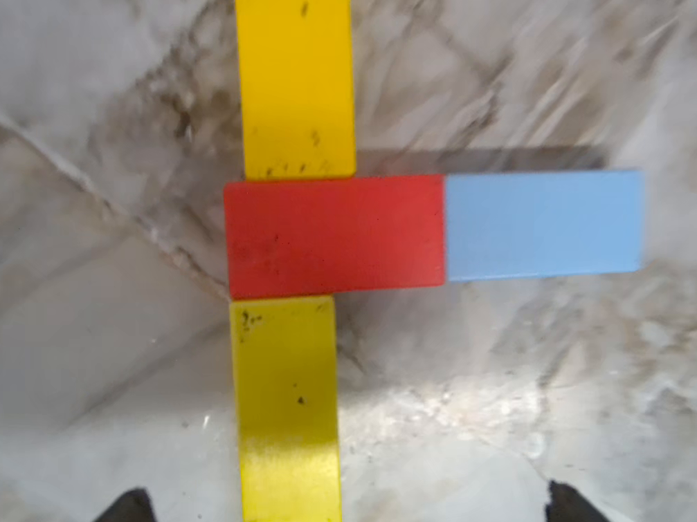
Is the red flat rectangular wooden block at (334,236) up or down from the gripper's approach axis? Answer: up
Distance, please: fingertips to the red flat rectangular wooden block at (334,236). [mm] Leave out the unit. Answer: 65
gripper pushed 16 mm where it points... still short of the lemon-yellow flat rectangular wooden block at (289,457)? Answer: Yes.
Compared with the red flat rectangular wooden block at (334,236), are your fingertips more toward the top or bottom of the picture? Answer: Bottom.
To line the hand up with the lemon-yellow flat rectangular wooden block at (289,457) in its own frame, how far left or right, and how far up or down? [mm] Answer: left: 17 / down: 25
